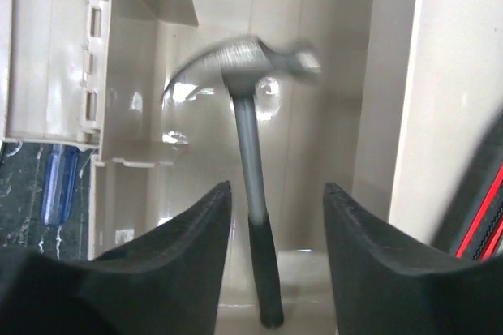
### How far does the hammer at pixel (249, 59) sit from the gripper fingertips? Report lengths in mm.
91mm

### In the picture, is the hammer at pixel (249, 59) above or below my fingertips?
above

